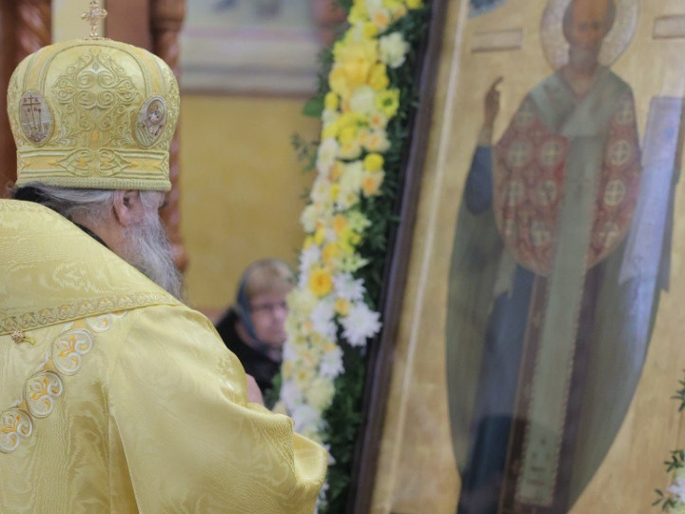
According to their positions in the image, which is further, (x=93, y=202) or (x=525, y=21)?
(x=525, y=21)

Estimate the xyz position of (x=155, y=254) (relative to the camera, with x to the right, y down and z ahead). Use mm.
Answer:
(-333, -4, 2488)

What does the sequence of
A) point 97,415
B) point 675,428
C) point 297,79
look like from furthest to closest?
point 297,79 > point 675,428 > point 97,415

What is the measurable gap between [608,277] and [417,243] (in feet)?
1.83

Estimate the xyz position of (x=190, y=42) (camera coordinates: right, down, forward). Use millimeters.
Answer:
(-1095, -1548, 10098)

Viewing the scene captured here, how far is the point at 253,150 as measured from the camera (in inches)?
392

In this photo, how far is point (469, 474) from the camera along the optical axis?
137 inches

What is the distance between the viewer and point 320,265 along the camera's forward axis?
381 cm

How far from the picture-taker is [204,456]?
7.20 feet

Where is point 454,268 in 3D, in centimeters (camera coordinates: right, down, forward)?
(29, 3, 361)

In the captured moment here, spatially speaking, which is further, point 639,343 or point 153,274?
point 639,343

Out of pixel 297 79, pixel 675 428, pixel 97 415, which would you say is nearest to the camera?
pixel 97 415

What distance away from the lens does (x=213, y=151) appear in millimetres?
9871

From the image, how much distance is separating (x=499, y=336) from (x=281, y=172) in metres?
6.60

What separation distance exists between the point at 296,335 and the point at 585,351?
0.86 m

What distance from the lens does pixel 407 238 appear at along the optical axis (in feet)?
12.1

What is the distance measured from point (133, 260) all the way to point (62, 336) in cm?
24

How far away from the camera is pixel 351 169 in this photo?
3.76 meters

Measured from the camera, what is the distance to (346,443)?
3.68 metres

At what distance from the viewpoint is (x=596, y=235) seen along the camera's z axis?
11.1ft

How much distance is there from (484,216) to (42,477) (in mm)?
1628

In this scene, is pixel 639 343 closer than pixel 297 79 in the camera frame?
Yes

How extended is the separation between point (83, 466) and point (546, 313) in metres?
1.51
